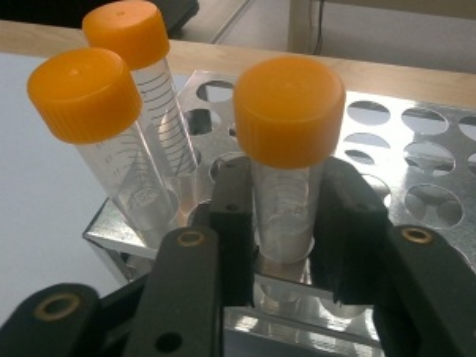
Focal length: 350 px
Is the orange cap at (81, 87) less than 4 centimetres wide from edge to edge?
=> yes
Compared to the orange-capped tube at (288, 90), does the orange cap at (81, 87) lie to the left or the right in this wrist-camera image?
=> left
